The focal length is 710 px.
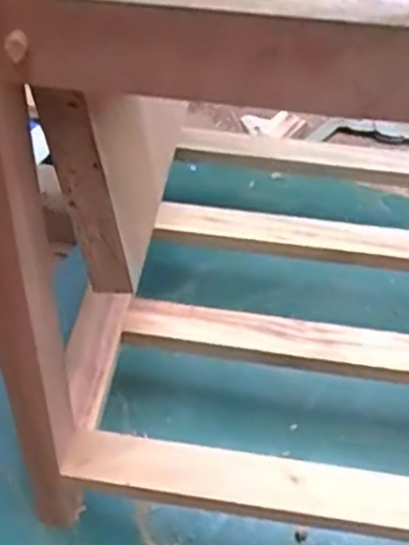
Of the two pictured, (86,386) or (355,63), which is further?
(86,386)

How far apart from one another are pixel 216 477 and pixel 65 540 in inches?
5.53

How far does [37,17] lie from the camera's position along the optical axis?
27.6 centimetres

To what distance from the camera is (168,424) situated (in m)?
0.631

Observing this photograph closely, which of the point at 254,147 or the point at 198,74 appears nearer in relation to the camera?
the point at 198,74

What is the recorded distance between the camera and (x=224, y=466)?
0.506 meters

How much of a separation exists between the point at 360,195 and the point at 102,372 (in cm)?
45.8

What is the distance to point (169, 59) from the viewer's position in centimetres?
28.6

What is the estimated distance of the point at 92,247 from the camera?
393 millimetres

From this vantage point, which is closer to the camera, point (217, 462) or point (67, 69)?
point (67, 69)

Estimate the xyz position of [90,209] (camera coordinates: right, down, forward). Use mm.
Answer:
(-61, -34, 372)

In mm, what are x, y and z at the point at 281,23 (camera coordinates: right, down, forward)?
(28, -93, 266)

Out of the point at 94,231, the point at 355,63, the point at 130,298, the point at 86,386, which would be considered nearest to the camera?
the point at 355,63

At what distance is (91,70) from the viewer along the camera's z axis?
291 millimetres

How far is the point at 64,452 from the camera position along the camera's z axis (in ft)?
1.641

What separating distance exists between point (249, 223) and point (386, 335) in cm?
18.1

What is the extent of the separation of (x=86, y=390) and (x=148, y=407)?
94mm

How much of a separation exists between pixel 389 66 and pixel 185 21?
78 millimetres

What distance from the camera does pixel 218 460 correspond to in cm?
51.0

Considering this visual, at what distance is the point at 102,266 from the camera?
0.401 meters

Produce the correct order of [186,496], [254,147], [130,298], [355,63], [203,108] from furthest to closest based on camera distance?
1. [203,108]
2. [254,147]
3. [130,298]
4. [186,496]
5. [355,63]

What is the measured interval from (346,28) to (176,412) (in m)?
0.430

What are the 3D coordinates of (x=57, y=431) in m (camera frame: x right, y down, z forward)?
(-0.103, 0.112, 0.489)
